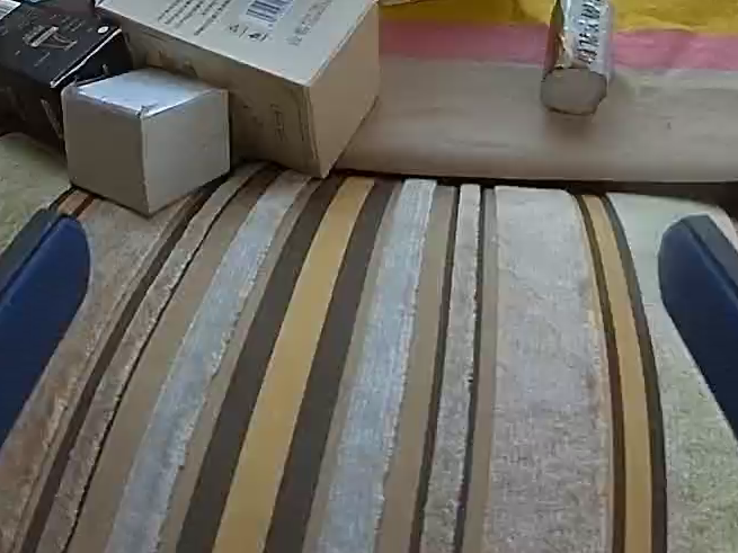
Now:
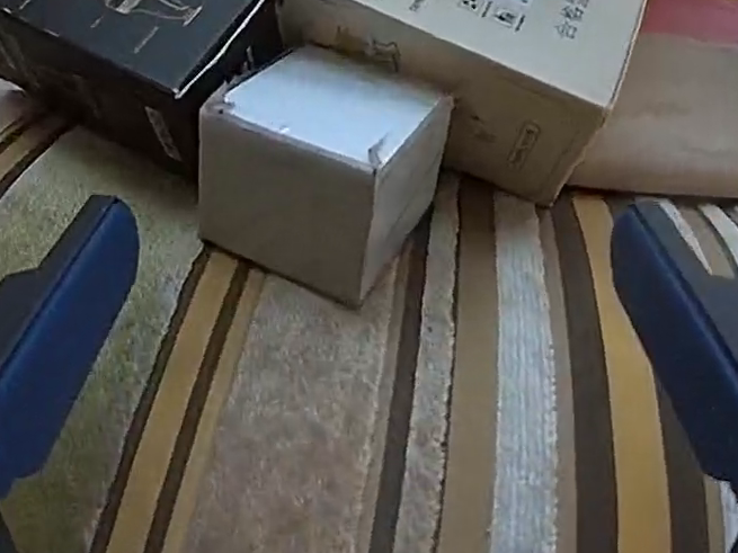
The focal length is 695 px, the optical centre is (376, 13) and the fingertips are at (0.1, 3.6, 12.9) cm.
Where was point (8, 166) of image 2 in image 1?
out of view
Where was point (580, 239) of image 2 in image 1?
[331, 196]
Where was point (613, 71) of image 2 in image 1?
[319, 64]
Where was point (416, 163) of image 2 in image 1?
[190, 128]
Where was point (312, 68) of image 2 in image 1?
[141, 76]
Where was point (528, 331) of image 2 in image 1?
[255, 237]
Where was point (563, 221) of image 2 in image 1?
[327, 187]
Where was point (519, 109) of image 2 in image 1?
[266, 96]
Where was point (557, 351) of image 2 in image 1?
[271, 250]
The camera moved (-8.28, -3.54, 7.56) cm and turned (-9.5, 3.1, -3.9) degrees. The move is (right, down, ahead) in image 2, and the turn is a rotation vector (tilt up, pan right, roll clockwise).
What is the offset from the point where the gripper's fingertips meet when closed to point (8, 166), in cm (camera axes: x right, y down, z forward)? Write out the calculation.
Same point in image 1: out of view, so can't triangulate
Estimated depth: about 15.5 cm
Right of the camera: about -9.3 cm
Down from the camera: about 3.9 cm
From the fingertips = (right, down, depth) - fingertips = (-9.3, 3.9, 15.5) - (0.1, 3.6, 12.9) = (-9.4, 0.3, 2.6) cm
Between the fingers? no
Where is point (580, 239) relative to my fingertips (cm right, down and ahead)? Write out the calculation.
Same point in image 1: (331, 196)
Lens distortion: noticeable, but triangulation still works here
Without the rotation = (331, 196) rotated by (9.5, -3.1, 3.9) degrees = (287, 73)
Shift in x = 287 - 580 = -293 px
Pixels from centre = 287 - 376 = -89 px
Depth = (focal length * move right - pixels from centre * move ahead) / shift = (695 * (-8.28) - (-89) * 7.56) / (-293) = (-5754.6 - (-672.84)) / (-293) = -5081.76 / (-293) = 17.3 cm
Right of the camera: about 5.5 cm
Down from the camera: about 6.1 cm
From the fingertips = (right, down, depth) - fingertips = (5.5, 6.1, 17.3) - (0.1, 3.6, 12.9) = (5.4, 2.5, 4.4) cm
Between the fingers? no
